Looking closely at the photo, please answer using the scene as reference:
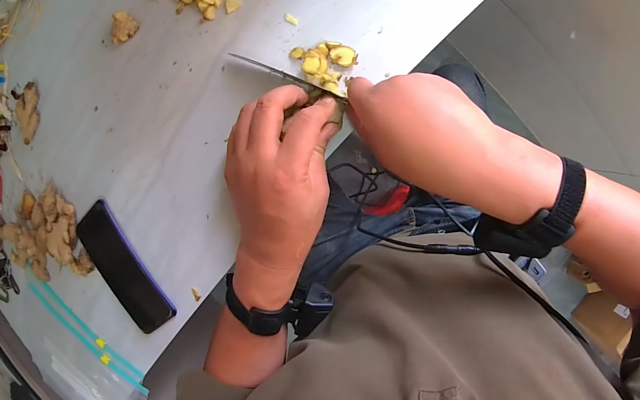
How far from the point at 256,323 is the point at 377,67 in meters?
0.277

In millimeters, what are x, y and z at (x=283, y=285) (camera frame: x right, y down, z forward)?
(-34, 76, 293)

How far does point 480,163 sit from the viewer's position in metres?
0.204

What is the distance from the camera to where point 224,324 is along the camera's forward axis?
33.6 cm

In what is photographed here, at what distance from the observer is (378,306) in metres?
0.293

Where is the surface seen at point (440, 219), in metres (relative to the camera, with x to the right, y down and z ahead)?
(0.200, 0.035, 0.528)

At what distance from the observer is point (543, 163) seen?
0.630 ft

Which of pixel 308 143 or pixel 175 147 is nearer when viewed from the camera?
pixel 308 143

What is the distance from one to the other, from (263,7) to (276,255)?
24.2cm

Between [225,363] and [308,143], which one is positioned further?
[225,363]

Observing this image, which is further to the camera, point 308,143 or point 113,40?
point 113,40

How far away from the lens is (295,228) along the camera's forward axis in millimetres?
262

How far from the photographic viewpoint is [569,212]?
17.9cm

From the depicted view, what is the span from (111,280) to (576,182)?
113.3cm

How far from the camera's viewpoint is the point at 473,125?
21.0cm

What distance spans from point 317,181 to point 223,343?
213mm

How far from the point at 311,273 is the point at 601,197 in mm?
433

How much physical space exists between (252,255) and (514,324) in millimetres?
230

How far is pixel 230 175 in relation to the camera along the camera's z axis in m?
0.275

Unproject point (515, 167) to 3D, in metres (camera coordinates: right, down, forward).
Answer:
(0.130, -0.020, 0.195)

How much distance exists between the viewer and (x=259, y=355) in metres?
0.327
